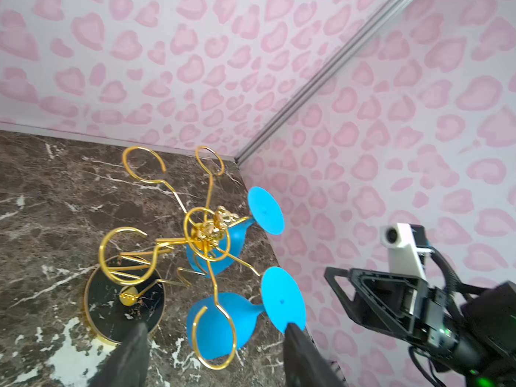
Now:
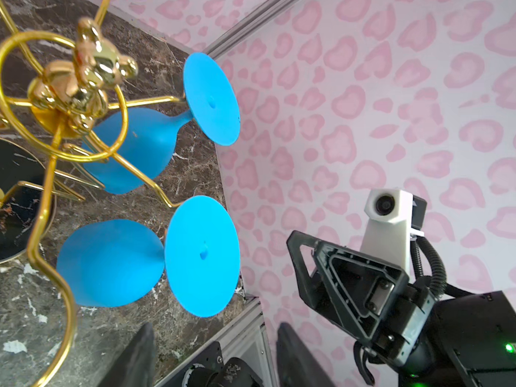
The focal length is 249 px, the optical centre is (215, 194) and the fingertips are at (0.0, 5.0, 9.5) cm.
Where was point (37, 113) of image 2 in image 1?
[196, 243]
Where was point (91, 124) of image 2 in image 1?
[217, 242]
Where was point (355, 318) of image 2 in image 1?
[394, 319]
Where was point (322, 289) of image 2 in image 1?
[363, 305]
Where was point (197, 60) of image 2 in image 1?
[254, 191]
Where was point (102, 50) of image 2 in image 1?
[225, 214]
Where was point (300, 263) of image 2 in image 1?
[339, 290]
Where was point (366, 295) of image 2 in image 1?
[399, 302]
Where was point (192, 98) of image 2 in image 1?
[254, 212]
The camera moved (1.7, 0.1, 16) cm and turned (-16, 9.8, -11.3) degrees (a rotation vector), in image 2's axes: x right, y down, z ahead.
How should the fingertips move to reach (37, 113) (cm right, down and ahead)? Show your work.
Match in image 1: (196, 243)
Lens distortion: small
Without the rotation = (196, 243) rotated by (16, -9.8, 11.3) degrees = (150, 164)
Disparity in x = 150 − 37 = 113 px
Pixels from centre = 150 − 215 = -65 px
Depth = (focal length × move right − pixels from centre × move ahead) / disparity = (249 × 1.7 − (-65) × 16) / 113 = (423.3 − (-1040)) / 113 = 1463.3 / 113 = 12.9 cm
Right of the camera ≈ -9.2 cm
Down from the camera ≈ -3.9 cm
Offset = (right, down, depth) − fingertips = (-9.2, -3.9, 12.9) − (0.0, 5.0, 9.5) = (-9.2, -8.9, 3.4) cm
If I closed now, would that point be between the fingertips? no
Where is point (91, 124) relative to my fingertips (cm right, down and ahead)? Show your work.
Match in image 1: (217, 242)
Lens distortion: small
Without the rotation = (217, 242) rotated by (16, -9.8, 11.3) degrees = (172, 168)
Disparity in x = 172 − 91 = 81 px
Pixels from centre = 172 − 215 = -43 px
Depth = (focal length × move right − pixels from centre × move ahead) / disparity = (249 × 1.7 − (-43) × 16) / 81 = (423.3 − (-688)) / 81 = 1111.3 / 81 = 13.7 cm
Right of the camera ≈ -6.8 cm
Down from the camera ≈ -3.6 cm
Offset = (right, down, depth) − fingertips = (-6.8, -3.6, 13.7) − (0.0, 5.0, 9.5) = (-6.8, -8.6, 4.2) cm
If I closed now, would that point be between the fingertips? no
